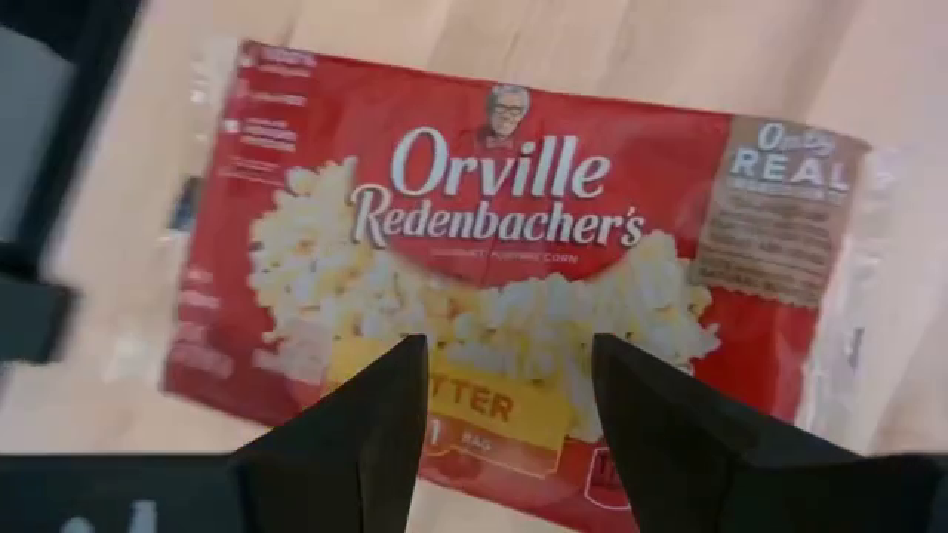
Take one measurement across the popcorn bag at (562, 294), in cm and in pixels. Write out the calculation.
Real size ≈ 14.9 cm
Edges: (202, 204), (810, 357)
Size in pixels = √((810 − 202)² + (357 − 204)²) = 627 px
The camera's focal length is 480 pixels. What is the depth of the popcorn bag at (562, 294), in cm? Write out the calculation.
Distance = focal length × real size ÷ size in pixels = 480 × 14.9 ÷ 627 = 11.4 cm
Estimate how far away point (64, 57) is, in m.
0.15
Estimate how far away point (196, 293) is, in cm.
12.7
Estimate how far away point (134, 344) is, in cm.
14.6
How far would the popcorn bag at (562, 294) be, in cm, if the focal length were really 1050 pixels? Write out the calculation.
Distance = focal length × real size ÷ size in pixels = 1050 × 14.9 ÷ 627 = 25.0 cm
